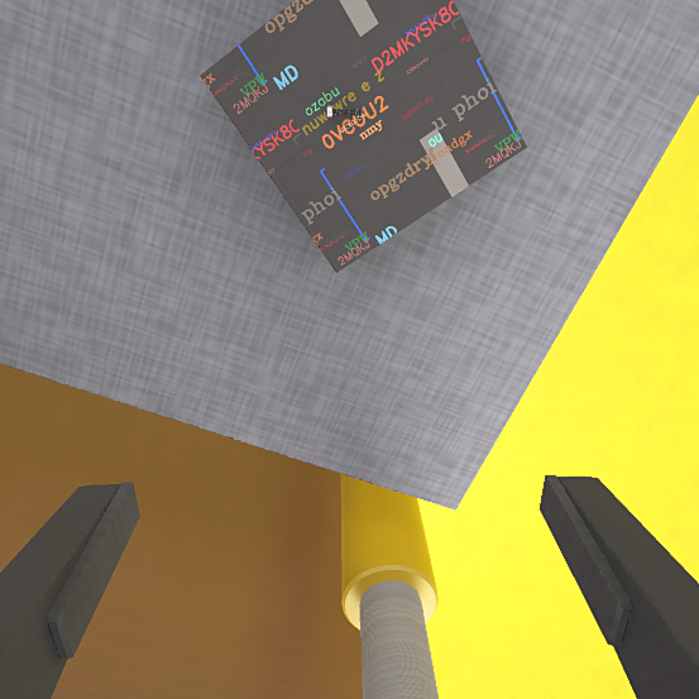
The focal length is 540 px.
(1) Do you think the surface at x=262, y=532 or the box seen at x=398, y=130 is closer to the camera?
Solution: The box seen at x=398, y=130
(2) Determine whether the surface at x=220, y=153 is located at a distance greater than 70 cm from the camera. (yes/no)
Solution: No
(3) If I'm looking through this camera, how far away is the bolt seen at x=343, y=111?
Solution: 31.0 cm
